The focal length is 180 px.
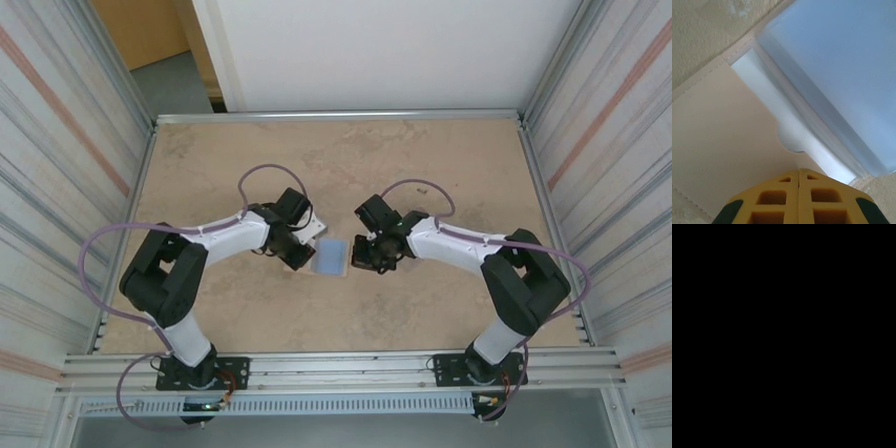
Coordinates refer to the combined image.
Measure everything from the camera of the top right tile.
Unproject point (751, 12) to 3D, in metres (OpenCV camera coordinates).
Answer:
(-0.015, -0.048, 0.088)

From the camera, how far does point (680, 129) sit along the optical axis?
0.098 m

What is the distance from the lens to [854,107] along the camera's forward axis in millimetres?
86

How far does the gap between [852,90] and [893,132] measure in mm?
31

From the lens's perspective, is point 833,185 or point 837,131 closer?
point 833,185

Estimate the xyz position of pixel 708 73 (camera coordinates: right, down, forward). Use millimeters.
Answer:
(-37, -19, 93)

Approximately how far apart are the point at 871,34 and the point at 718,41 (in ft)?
0.239

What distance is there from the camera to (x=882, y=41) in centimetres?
8.2

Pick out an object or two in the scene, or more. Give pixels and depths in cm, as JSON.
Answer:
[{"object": "beige cover", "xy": [710, 140], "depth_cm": 9.9}]

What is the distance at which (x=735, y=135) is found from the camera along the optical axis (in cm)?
9.9

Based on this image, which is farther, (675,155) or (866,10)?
(675,155)

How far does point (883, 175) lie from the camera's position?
0.105m

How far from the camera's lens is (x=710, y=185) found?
0.340 feet

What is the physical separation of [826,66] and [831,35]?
0.046 ft

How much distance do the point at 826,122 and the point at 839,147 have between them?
0.054 ft

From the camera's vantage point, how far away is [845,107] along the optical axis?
0.285 feet

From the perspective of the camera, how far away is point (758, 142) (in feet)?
0.327
